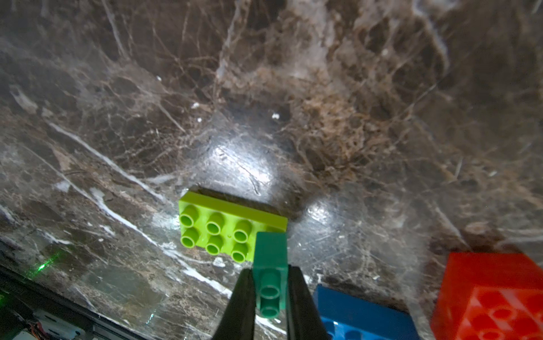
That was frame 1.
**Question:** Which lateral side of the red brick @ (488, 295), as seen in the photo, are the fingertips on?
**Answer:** Left

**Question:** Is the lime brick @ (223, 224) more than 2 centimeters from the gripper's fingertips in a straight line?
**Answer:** Yes

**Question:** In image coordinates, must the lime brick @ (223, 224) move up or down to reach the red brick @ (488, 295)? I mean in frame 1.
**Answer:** Down

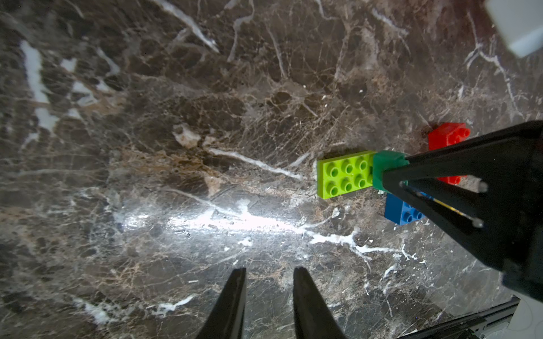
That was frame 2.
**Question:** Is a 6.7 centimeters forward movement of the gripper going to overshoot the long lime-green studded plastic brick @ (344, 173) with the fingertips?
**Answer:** No

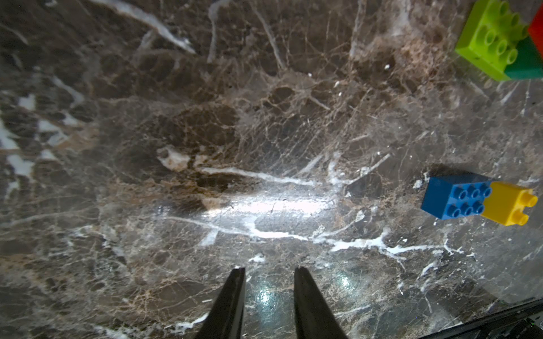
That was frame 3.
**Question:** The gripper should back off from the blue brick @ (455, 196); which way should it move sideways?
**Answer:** Left

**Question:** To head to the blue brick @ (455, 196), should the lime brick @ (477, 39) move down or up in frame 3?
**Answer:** Down

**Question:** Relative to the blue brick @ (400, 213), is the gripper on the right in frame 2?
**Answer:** No

